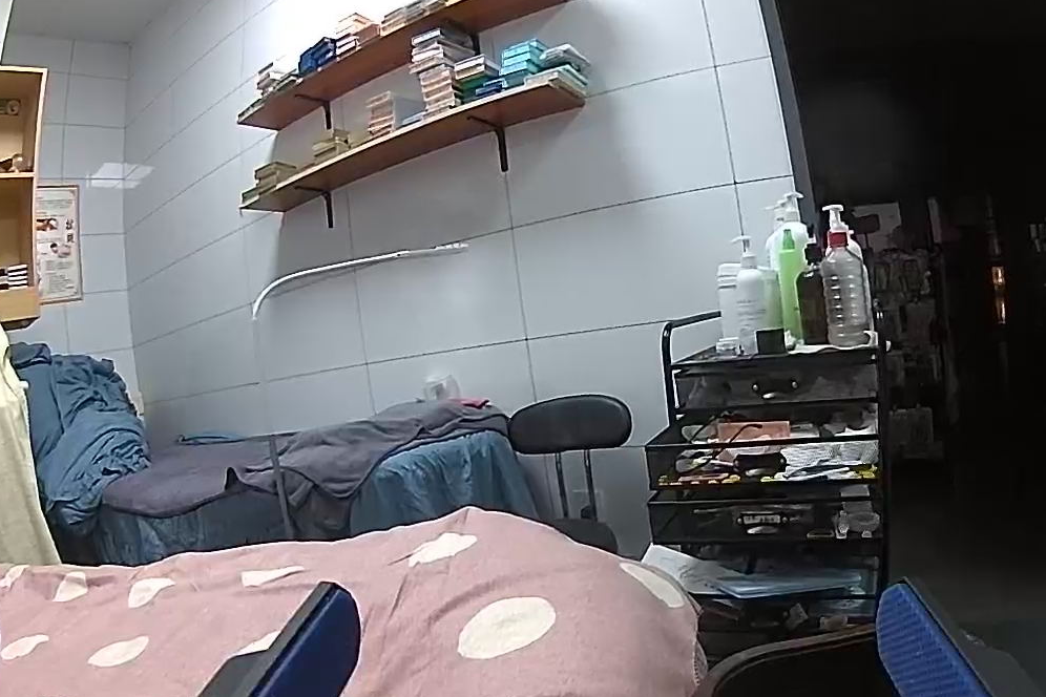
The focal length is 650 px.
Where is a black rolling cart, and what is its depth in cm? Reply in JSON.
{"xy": [790, 492], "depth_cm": 84.6}
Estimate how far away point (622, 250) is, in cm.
155.5
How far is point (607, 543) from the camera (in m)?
1.346
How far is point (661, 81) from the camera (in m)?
1.441
